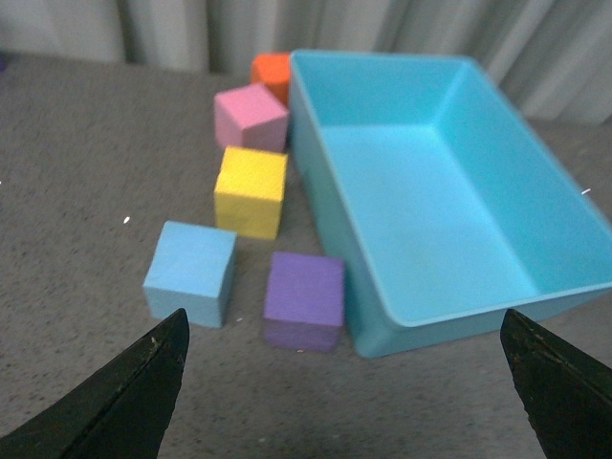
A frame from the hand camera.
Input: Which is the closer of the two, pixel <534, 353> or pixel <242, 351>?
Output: Pixel <534, 353>
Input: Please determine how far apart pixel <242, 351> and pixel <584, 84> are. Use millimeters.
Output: 637 millimetres
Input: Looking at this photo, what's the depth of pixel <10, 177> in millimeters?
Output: 372 millimetres
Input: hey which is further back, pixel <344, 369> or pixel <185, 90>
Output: Pixel <185, 90>
